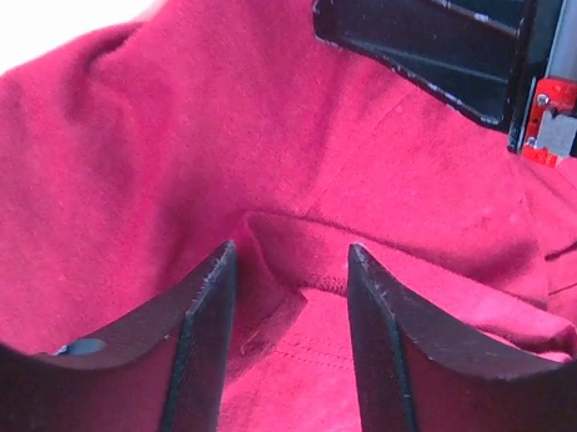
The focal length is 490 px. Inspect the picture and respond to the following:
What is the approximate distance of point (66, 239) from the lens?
14.7cm

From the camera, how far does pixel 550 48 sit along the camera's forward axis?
0.087 metres

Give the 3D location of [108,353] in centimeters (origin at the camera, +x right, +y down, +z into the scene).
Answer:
(-2.6, 2.0, 7.1)

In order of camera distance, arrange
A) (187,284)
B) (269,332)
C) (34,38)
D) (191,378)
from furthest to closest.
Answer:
(269,332)
(34,38)
(187,284)
(191,378)

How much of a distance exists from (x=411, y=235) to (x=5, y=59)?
150mm

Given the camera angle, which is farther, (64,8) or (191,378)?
(64,8)

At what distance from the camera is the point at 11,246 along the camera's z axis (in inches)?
5.61

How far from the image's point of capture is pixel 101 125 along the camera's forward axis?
0.142 m

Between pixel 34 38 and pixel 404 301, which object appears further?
pixel 34 38

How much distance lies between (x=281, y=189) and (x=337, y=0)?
6.3 centimetres

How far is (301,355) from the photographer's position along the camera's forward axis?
170mm

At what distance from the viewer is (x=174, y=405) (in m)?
0.073

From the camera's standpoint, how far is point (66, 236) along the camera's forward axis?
0.482 feet

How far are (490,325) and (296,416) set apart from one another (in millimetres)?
89

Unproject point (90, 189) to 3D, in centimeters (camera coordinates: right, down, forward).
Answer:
(-5.9, -0.8, 14.6)

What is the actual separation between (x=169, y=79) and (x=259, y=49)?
3.1cm

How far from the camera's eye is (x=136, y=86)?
0.141 metres

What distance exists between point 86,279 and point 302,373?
0.258ft

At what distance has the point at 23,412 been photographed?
1.55 inches

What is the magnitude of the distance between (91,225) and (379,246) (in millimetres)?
99

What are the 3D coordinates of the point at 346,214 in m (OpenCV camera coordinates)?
(0.021, -0.001, 0.179)

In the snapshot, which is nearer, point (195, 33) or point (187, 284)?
point (187, 284)

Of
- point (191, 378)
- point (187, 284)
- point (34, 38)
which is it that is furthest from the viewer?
point (34, 38)
